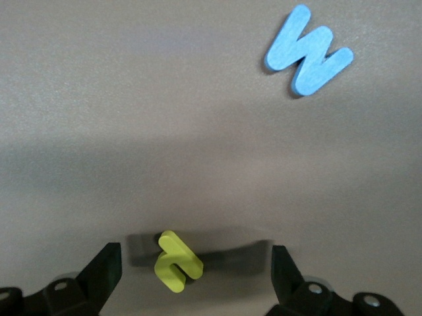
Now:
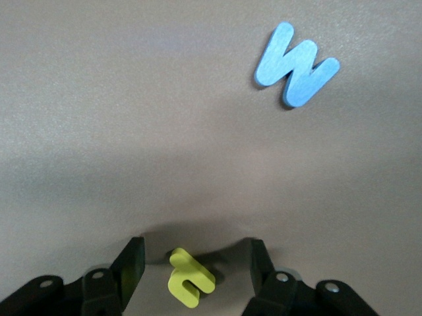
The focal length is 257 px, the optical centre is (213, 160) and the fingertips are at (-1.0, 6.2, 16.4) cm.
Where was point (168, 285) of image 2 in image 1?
[154, 267]
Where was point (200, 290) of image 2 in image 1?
[187, 275]
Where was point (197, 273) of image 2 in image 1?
[185, 257]
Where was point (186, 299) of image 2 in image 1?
[172, 283]
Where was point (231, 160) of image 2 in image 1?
[231, 145]
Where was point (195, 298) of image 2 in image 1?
[181, 283]
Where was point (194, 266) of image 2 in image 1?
[183, 251]
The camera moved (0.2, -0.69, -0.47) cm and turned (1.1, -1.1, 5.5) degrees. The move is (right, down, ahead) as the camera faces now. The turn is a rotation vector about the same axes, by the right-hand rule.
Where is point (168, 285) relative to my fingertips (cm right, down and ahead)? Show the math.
Same point in image 1: (154, 267)
Lens distortion: small
With the camera's turn undone = (154, 267) rotated by (-1.1, 1.1, -5.5) degrees = (169, 277)
Disparity in y = 277 - 285 = -8 px, too small to triangulate
Estimated depth ≈ 15.1 cm
Right of the camera = (x - centre x) · depth / focal length = (168 - 213) · 15.1 / 257 = -2.6 cm
Down from the camera = (y - centre y) · depth / focal length = (285 - 160) · 15.1 / 257 = 7.3 cm
From the fingertips = (right, down, depth) - fingertips = (-2.6, 7.3, 15.1) - (-1.0, 6.2, 16.4) = (-1.6, 1.1, -1.3) cm
Would closing now pinch that exact spot? maybe
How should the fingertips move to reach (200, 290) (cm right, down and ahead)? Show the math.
Same point in image 1: (187, 275)
Lens distortion: small
With the camera's turn undone = (187, 275) rotated by (-1.1, 1.1, -5.5) degrees = (203, 283)
Disparity in y = 283 - 290 = -7 px, too small to triangulate
Estimated depth ≈ 15.9 cm
Right of the camera = (x - centre x) · depth / focal length = (200 - 213) · 15.9 / 257 = -0.8 cm
Down from the camera = (y - centre y) · depth / focal length = (290 - 160) · 15.9 / 257 = 8.0 cm
From the fingertips = (right, down, depth) - fingertips = (-0.8, 8.0, 15.9) - (-1.0, 6.2, 16.4) = (0.2, 1.8, -0.5) cm
Would closing now pinch that exact spot? no
